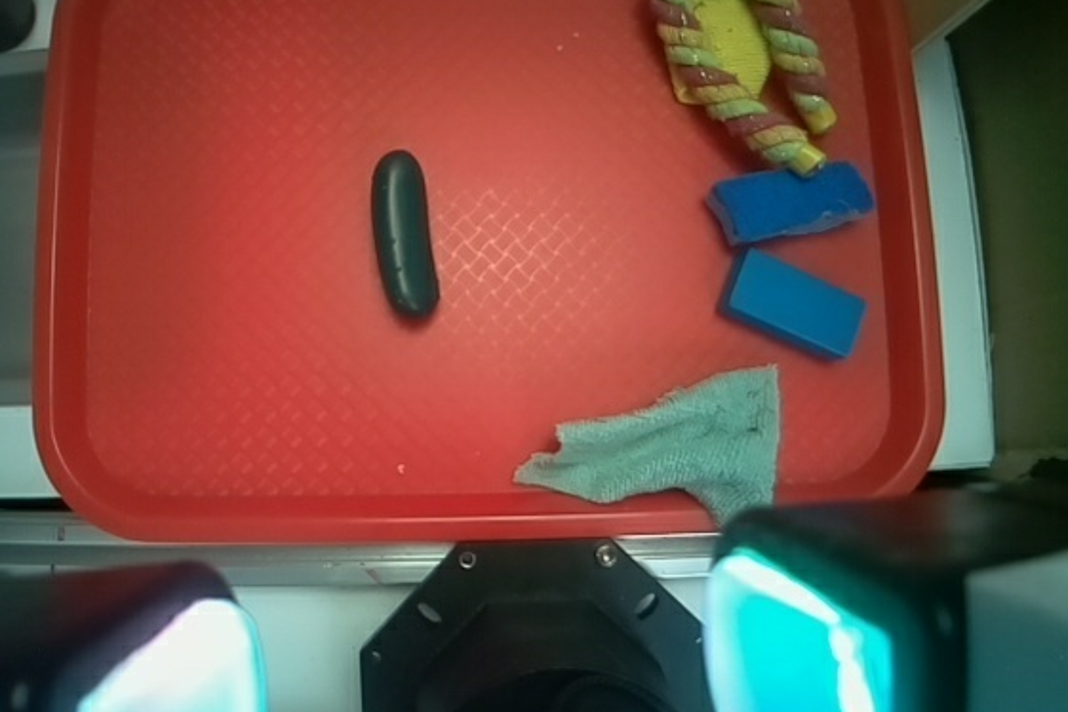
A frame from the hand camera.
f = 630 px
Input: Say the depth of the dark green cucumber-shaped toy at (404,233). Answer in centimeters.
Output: 26.4 centimeters.
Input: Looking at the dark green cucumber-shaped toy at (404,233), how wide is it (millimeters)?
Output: 23 millimeters.
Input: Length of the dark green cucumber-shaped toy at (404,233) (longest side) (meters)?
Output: 0.071 meters.
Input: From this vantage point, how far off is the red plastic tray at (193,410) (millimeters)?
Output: 279 millimeters.
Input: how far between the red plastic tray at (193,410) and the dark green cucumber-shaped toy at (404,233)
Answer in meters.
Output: 0.124 meters.
